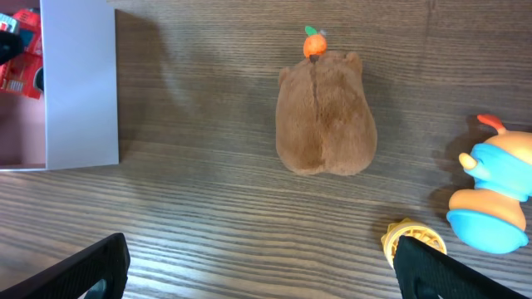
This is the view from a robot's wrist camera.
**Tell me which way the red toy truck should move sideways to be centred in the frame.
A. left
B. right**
B. right

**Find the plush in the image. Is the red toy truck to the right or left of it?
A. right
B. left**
B. left

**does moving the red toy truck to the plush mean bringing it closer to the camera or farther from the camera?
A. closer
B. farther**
A. closer

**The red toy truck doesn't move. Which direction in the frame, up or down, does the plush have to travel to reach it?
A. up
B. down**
A. up

